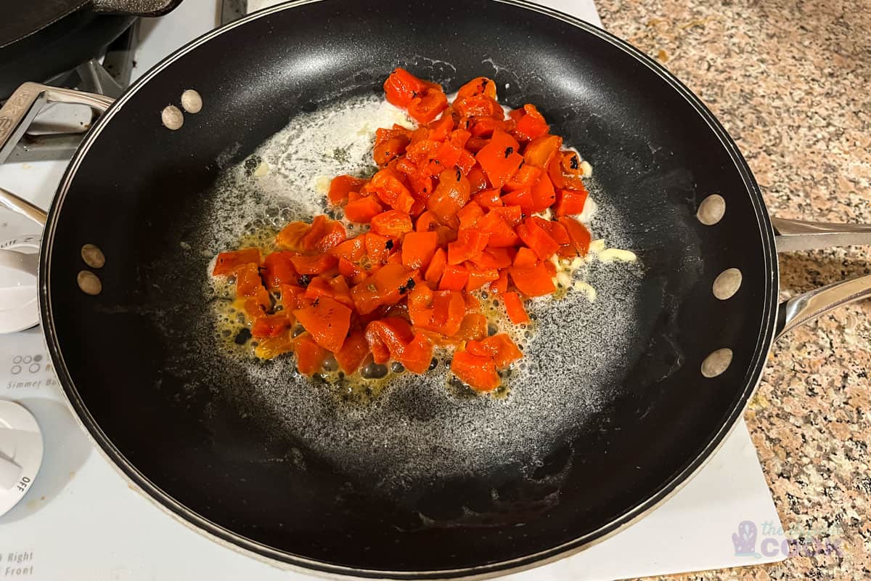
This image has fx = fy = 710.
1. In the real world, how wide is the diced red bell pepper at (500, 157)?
20 millimeters
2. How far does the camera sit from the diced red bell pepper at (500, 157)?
303 millimeters
